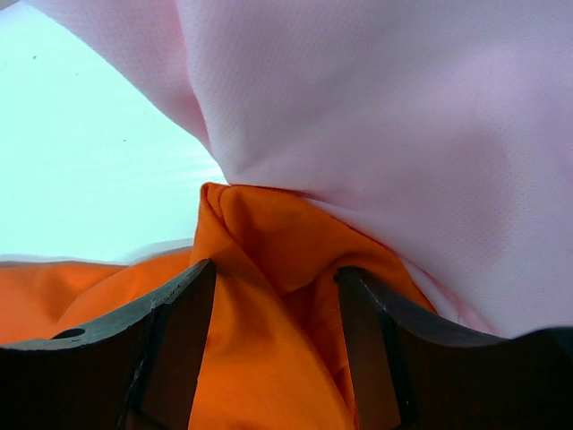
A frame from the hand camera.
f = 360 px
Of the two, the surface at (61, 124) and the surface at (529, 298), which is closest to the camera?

From the camera's viewpoint, the closer of the surface at (61, 124) and the surface at (529, 298) is the surface at (529, 298).

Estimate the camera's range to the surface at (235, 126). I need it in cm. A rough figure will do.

Measured from the camera, the surface at (235, 126) is 11 centimeters away.

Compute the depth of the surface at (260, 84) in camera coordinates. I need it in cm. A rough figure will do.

Looking through the camera, the surface at (260, 84) is about 10 centimeters away.

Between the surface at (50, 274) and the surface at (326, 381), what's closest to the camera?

The nearer to the camera, of the surface at (50, 274) and the surface at (326, 381), is the surface at (326, 381).

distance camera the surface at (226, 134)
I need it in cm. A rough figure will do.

Seen from the camera, the surface at (226, 134) lies at a depth of 11 centimeters.

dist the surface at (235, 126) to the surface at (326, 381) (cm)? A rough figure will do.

The real-world distance between the surface at (235, 126) and the surface at (326, 381) is approximately 11 centimeters.

